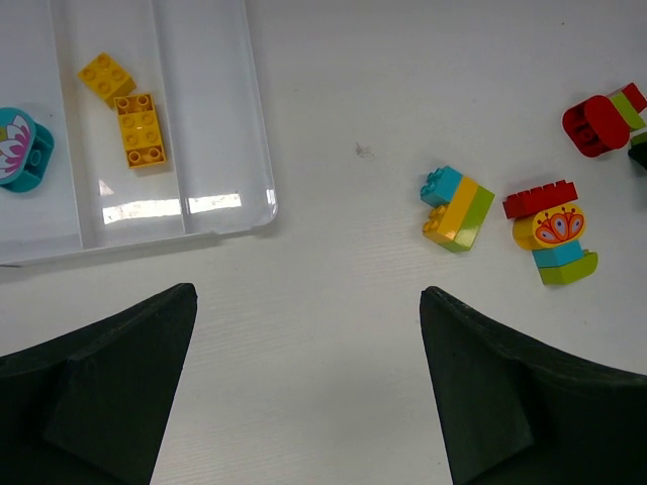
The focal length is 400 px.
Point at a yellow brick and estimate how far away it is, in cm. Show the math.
Location: (441, 227)
Opposite edges: (435, 241), (465, 177)
Span in pixels = √((465 - 435)² + (241 - 177)²) = 71 px
Actual span ≈ 6.8 cm
Depth = focal length × actual span / span in pixels = 400 × 6.8 / 71 = 38.3 cm
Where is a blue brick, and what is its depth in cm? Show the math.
Location: (437, 192)
Opposite edges: (430, 205), (450, 167)
Span in pixels = √((450 - 430)² + (205 - 167)²) = 43 px
Actual span ≈ 4.1 cm
Depth = focal length × actual span / span in pixels = 400 × 4.1 / 43 = 38.1 cm
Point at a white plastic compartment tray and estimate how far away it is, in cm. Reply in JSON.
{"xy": [185, 51], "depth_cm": 36.9}
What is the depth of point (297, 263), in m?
0.37
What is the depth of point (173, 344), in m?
0.13
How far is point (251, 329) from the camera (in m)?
0.36
